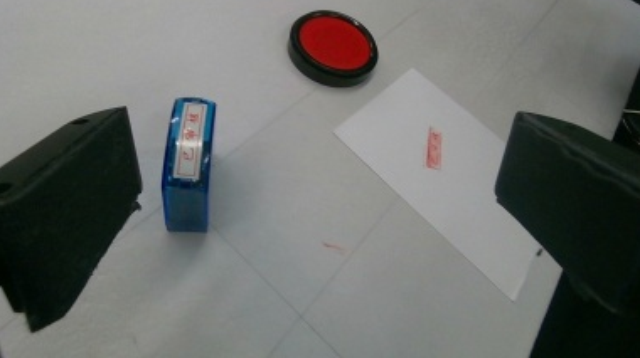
- Standing equally far from each, which of the hollow blue stamp cap at (189, 136) or the paper at (418, 138) would call for the longer focal length to fill the shot?
- The hollow blue stamp cap
- If this photo were cut into a left photo and a right photo, which one, right or left, would the paper at (418, 138) mostly be missing from?
- Left
- If each had a box made to fit it snugly and you swapped their boxes, which would rattle around loosely, the paper at (418, 138) or the hollow blue stamp cap at (189, 136)?
- The hollow blue stamp cap
